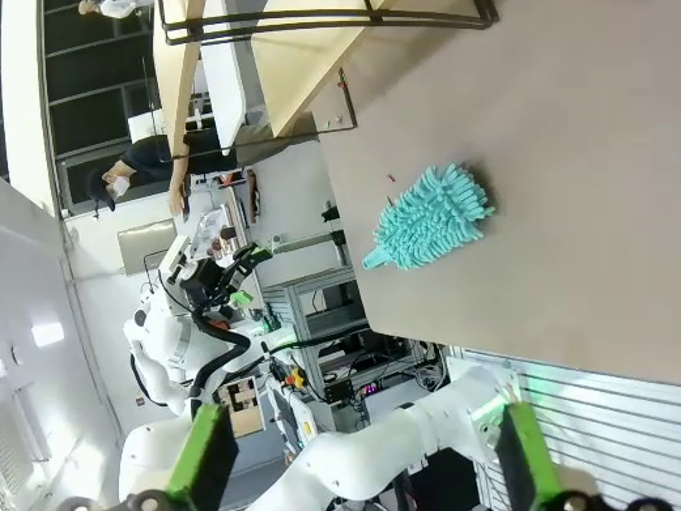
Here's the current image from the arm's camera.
Guess how far the duster at (430,217) is from the lens.
=> 64.5 centimetres
Guess how far the shelves at (294,41) is from the lens.
=> 62.0 centimetres
Guess how far pixel (1,439) is from the lens.
=> 204.9 centimetres
Guess how far pixel (541,314) is from the lens.
=> 53.9 centimetres
Guess how far pixel (42,460) is from the lens.
=> 240.6 centimetres
Guess how far pixel (573,24) is from the lens.
=> 38.7 centimetres
What's the distance from my viewpoint to pixel (520,130)?
=> 49.8 centimetres
